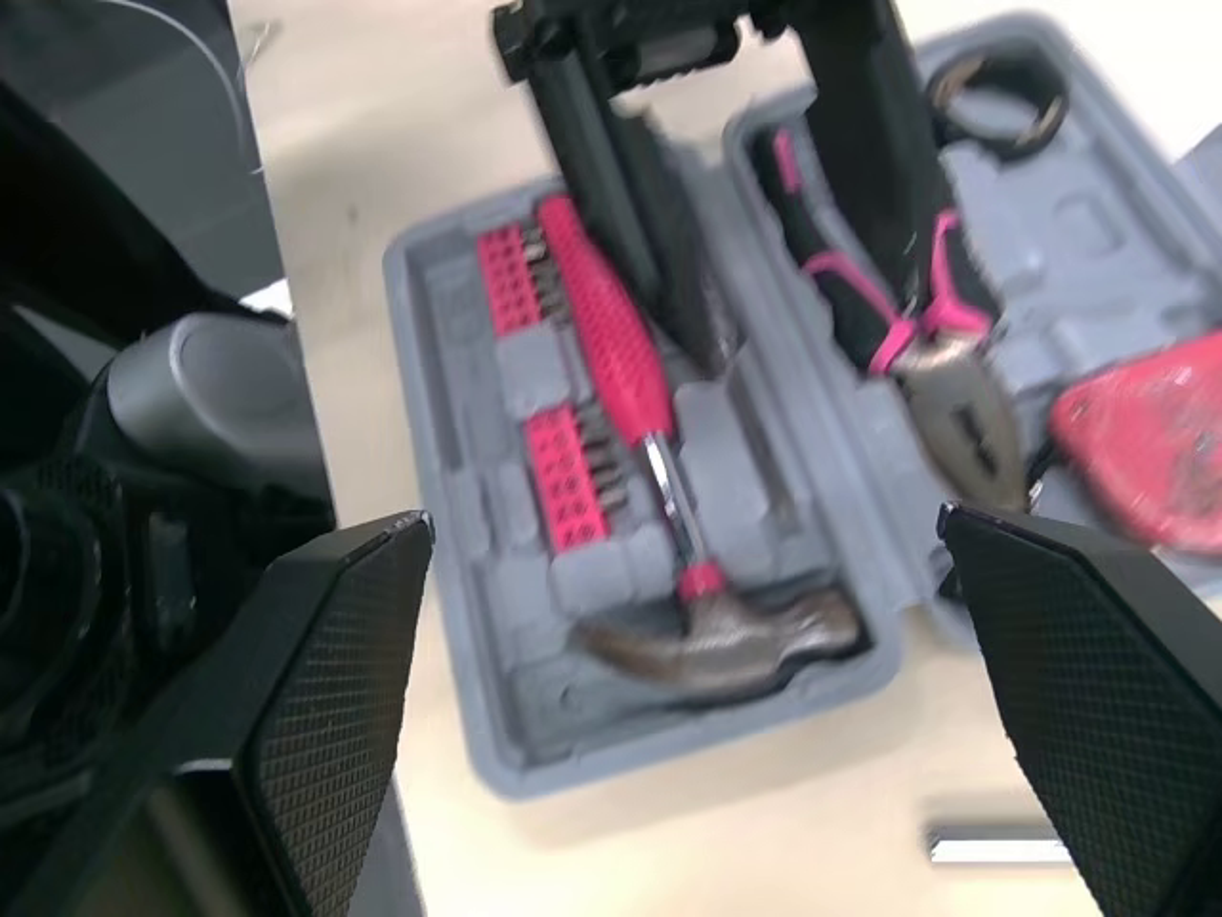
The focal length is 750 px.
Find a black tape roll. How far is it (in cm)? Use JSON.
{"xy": [1016, 67], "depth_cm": 26.2}
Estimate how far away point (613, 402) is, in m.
0.233
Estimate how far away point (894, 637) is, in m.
0.194
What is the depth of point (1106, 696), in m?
0.068
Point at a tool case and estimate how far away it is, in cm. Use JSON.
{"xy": [1096, 243], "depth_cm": 23.4}
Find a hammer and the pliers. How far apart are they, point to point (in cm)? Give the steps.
Hammer: at (736, 650), depth ≈ 20.5 cm
Pliers: at (927, 344), depth ≈ 22.6 cm
Gap in the image plane ≈ 10.6 cm
Depth gap = 22.6 - 20.5 = 2.1 cm
Total distance = √(gap in the image plane² + depth gap²) = √(10.6² + 2.1²) = 10.8 cm
